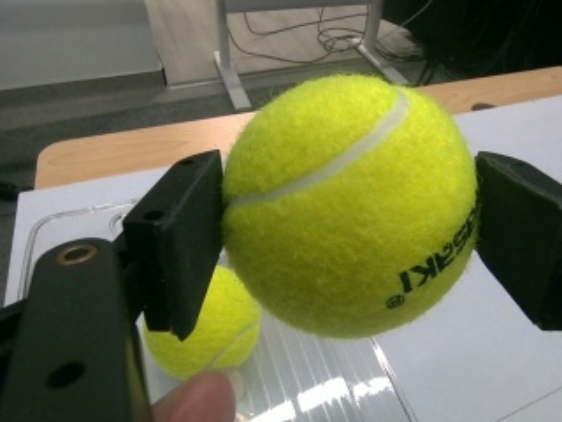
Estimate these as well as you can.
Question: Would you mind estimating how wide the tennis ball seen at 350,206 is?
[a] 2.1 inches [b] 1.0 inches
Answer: [a] 2.1 inches

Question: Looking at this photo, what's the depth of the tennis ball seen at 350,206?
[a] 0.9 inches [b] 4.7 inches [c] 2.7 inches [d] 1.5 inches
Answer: [c] 2.7 inches

